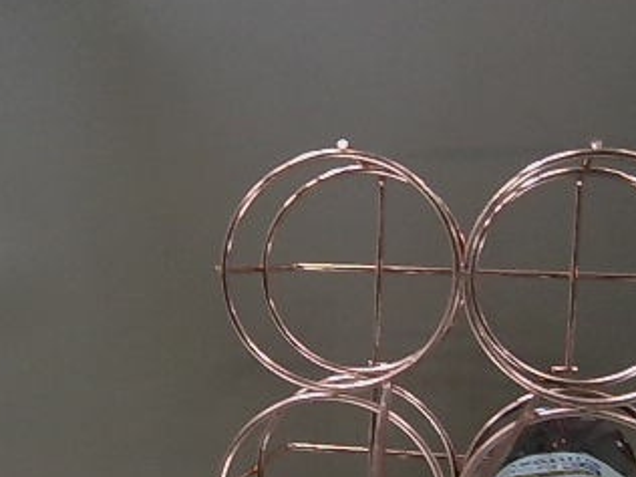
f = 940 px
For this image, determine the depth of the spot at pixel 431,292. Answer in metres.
Around 0.515 metres.
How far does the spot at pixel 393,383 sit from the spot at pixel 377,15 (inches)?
That's roughly 8.4 inches.
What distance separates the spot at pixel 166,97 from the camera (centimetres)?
Roughly 56.5 centimetres from the viewpoint.
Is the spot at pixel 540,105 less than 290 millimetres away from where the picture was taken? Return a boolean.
false
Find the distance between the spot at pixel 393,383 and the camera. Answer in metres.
Looks like 0.510 metres.
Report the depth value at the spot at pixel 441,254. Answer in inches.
Maybe 20.4 inches.
